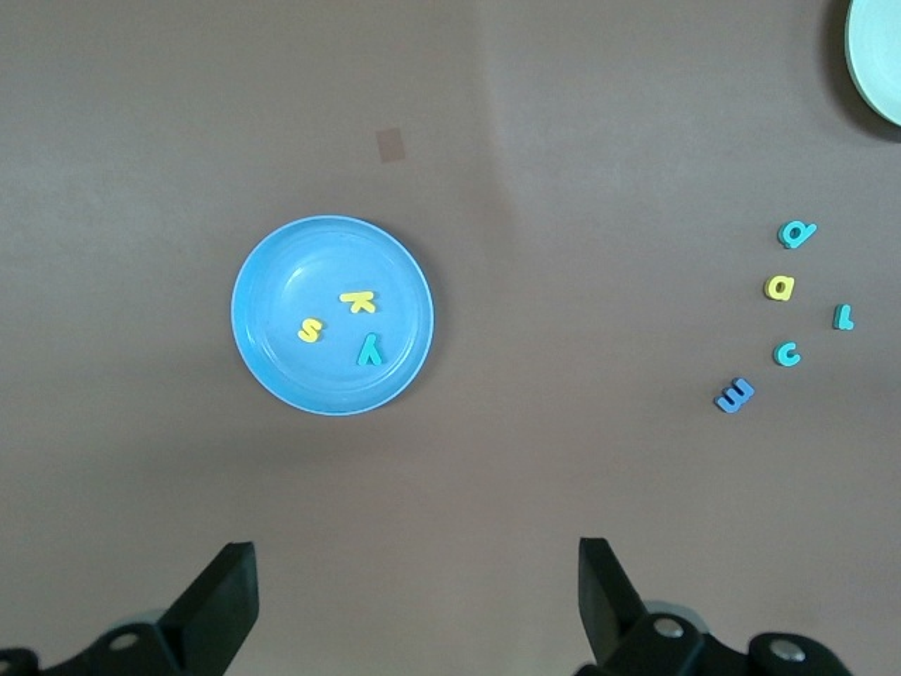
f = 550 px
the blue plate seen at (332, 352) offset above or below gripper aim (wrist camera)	Up 1.8 cm
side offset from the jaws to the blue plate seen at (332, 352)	Left 11.6 cm
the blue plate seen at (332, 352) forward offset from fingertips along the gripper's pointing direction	40.1 cm
